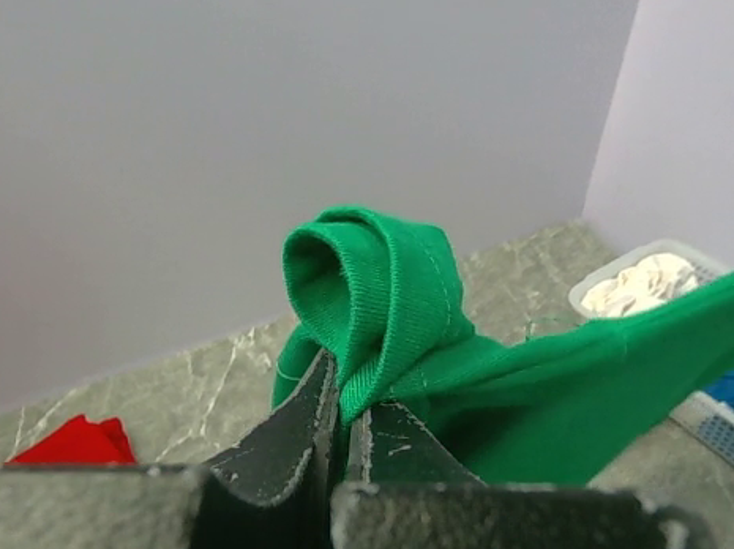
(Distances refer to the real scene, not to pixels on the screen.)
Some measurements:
(1) Measure the straight-line distance from pixel (479, 227) to pixel (112, 302).
Solution: Close to 24.2 inches.
(2) Tell me the distance between pixel (33, 46) and pixel (351, 343).
Solution: 25.7 inches or so.
(3) What's the z-distance of pixel (479, 227) from the camera?
Solution: The camera is 43.3 inches from pixel (479, 227).
(4) Guess how far pixel (351, 343) is from the lens.
Solution: Pixel (351, 343) sits about 4.6 inches away.
